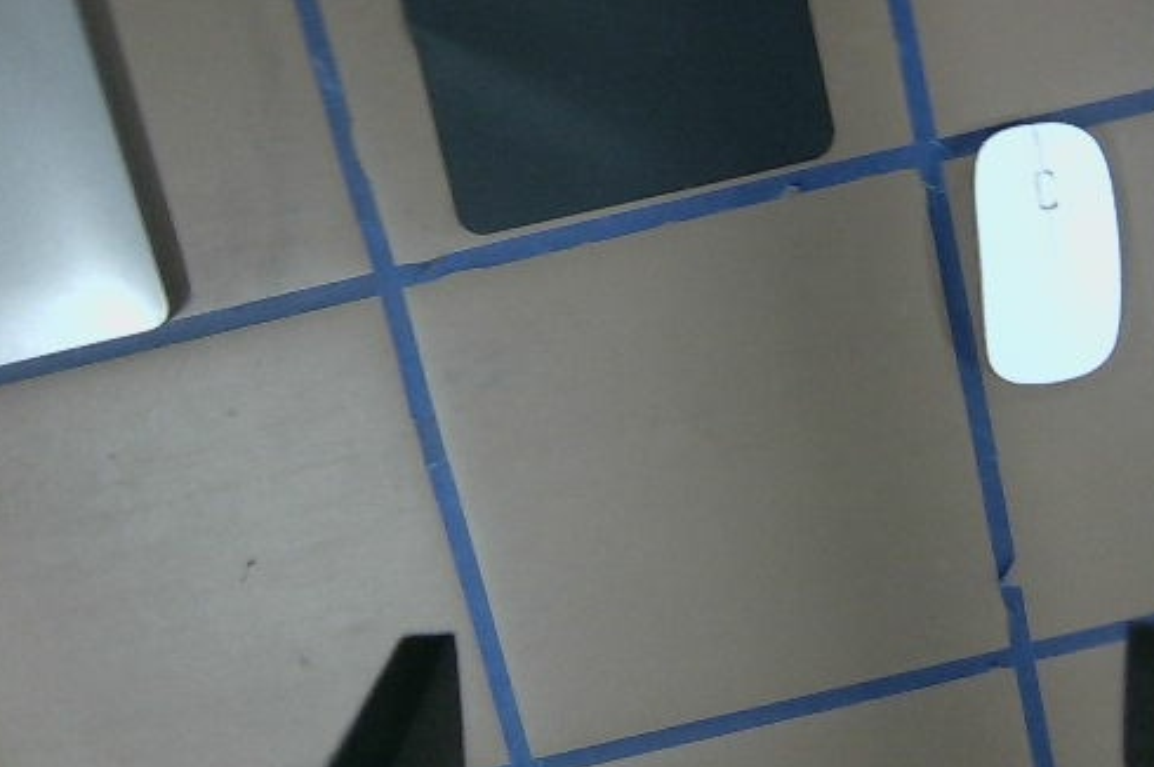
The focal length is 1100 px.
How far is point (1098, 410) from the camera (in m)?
0.491
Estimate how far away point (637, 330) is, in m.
0.477
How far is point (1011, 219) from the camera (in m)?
0.457
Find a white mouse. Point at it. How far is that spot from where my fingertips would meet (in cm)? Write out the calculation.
Where the fingertips would meet: pixel (784, 652), depth ≈ 16.0 cm
White mouse: pixel (1046, 217), depth ≈ 45.6 cm
Ahead = object depth - fingertip depth = 45.6 - 16.0 = 29.6 cm
Right of the fingertips ≈ 13.1 cm
Down from the fingertips ≈ -7.5 cm
Straight-line distance = √(ahead² + right² + down²) = √(29.6² + 13.1² + (-7.5)²) = 33.2 cm
